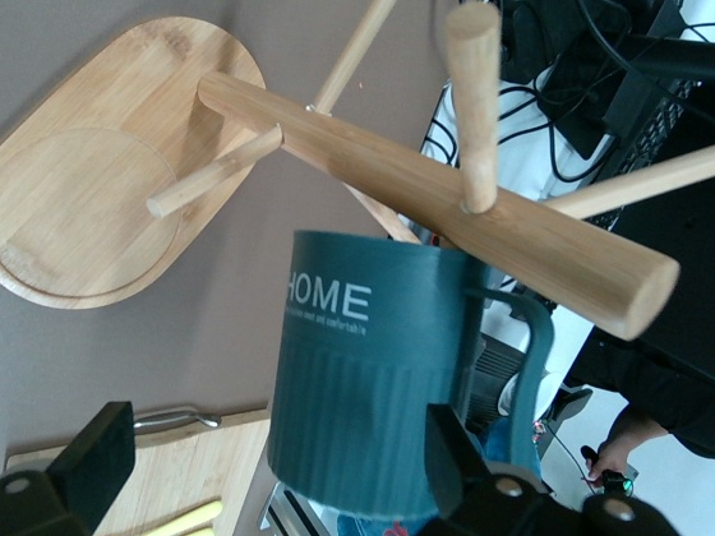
the handle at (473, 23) is the destination; in depth from the camera, the cup goes closer
If the cutting board at (64, 230) were picked up and set down at the handle, it would have traveled across the image to the right.
For the cup to get to the cutting board at (64, 230), it must be dragged across the image to the left.
